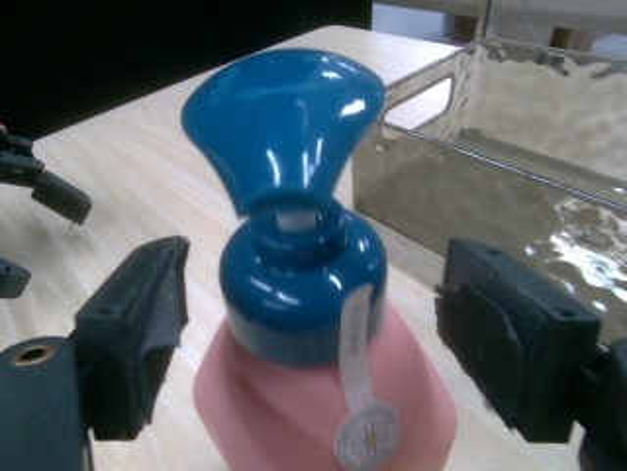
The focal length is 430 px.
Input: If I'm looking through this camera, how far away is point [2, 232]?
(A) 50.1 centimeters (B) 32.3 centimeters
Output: B
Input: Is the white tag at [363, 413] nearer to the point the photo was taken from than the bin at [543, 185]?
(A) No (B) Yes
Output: B
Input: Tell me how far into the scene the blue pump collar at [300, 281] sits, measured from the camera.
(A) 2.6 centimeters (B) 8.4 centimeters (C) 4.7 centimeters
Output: B
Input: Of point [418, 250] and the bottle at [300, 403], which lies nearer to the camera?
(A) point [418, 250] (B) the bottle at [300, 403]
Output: B
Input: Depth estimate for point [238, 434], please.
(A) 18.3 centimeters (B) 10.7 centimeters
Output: B
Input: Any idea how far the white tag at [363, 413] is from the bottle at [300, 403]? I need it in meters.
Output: 0.015 meters
